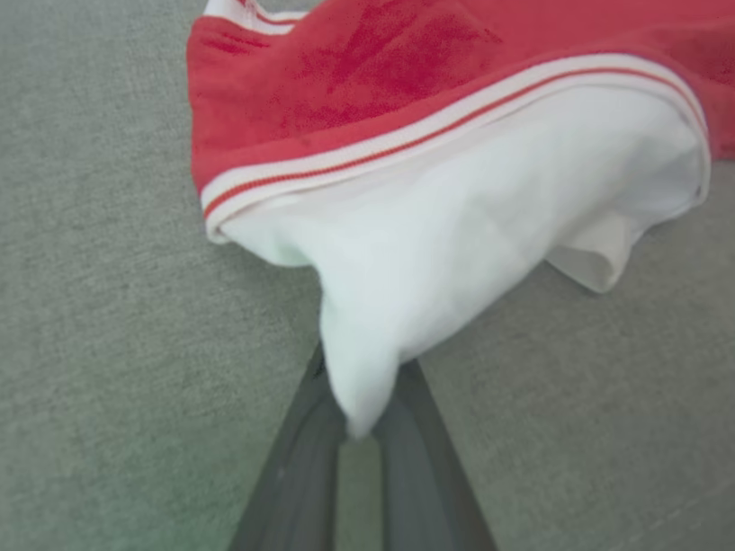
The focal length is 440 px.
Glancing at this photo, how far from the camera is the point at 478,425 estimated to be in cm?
11.2

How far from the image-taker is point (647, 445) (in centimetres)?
11.6

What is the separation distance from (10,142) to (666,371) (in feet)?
0.703

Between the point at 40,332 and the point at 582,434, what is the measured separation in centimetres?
14.5

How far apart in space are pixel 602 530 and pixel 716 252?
98 mm

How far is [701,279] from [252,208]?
0.139 m

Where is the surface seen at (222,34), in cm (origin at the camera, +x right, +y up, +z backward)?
(-4.6, 7.7, -14.0)

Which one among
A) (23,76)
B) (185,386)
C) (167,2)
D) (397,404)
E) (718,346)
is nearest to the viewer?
(397,404)

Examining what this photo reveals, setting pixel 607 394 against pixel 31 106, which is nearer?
pixel 607 394

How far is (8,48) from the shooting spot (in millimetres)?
164

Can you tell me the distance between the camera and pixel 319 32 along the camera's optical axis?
13.7 centimetres

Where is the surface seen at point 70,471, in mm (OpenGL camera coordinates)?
(-69, -46, -96)

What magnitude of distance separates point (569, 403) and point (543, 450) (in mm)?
15

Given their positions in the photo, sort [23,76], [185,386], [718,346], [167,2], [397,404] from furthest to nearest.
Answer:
[167,2] → [23,76] → [718,346] → [185,386] → [397,404]

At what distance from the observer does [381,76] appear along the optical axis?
14.3cm

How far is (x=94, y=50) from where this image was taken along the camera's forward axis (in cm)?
16.4

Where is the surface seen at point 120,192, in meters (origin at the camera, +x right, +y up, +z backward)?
(-0.074, 0.025, -0.129)

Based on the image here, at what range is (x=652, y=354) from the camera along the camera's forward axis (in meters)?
0.126

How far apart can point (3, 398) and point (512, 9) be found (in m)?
0.220

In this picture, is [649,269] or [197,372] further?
[649,269]

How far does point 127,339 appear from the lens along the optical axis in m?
0.109

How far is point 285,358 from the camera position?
112 millimetres

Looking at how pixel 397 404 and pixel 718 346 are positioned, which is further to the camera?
pixel 718 346
